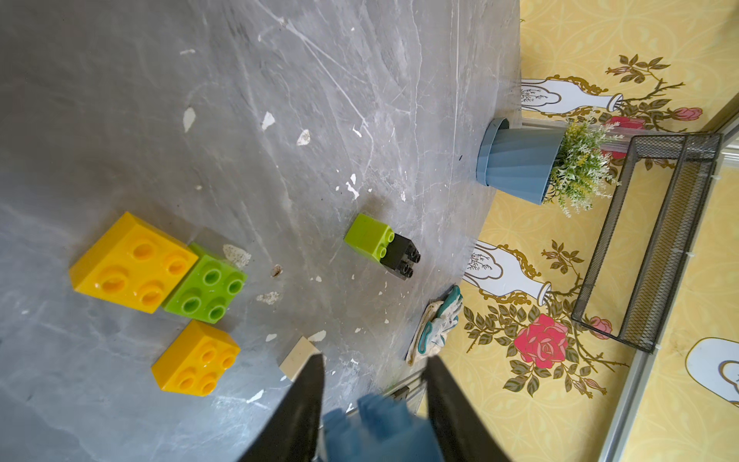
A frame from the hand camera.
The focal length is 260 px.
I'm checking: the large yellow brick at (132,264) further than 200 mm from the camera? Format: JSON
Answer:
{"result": false}
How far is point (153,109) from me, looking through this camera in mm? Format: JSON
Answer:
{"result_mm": 119}
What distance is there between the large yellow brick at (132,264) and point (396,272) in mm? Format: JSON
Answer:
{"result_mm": 189}
